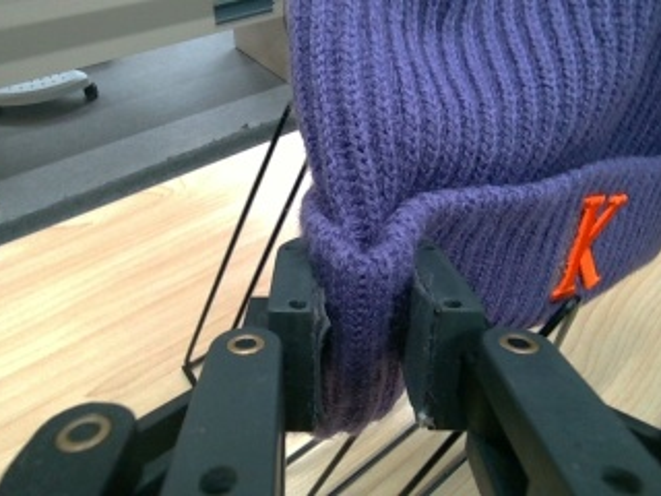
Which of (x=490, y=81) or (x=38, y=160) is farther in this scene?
(x=38, y=160)

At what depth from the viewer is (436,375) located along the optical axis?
0.242 ft

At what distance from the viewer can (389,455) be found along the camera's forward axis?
0.278 m

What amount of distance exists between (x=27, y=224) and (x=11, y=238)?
0.057m

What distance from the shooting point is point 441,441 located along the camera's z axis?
286mm

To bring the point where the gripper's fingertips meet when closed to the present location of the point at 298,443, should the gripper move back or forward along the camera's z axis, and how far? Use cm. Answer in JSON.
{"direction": "forward", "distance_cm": 16.6}

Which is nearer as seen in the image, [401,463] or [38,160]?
[401,463]

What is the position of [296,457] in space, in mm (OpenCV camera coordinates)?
(-21, 129, 274)

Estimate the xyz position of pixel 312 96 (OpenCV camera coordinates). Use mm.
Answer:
(-3, -28, 83)

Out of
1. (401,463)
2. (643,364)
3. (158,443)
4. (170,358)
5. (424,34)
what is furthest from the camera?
(643,364)

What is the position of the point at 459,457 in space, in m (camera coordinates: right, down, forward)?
(0.080, 0.130, 0.281)

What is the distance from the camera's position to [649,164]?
123 mm

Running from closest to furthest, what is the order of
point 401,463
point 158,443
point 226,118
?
point 158,443
point 401,463
point 226,118

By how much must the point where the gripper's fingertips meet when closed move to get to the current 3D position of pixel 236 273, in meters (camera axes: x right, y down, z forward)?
(-0.083, 0.014, 0.255)

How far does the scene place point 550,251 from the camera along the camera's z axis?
11.6cm

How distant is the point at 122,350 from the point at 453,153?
0.298m

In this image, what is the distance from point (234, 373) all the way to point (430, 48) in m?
0.072

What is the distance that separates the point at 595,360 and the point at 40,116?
5.938ft

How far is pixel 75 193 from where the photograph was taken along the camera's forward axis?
1.282 meters

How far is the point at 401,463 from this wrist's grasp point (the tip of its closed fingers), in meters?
0.208

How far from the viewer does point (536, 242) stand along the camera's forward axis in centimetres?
11.1

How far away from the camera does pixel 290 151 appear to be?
0.492 m

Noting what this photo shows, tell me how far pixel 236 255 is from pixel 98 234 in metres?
0.128

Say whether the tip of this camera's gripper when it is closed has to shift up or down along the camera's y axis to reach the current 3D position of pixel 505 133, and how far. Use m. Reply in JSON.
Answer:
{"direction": "up", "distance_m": 0.032}

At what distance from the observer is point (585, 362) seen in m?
0.332

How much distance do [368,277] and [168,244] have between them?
342mm

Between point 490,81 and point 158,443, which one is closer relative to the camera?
point 158,443
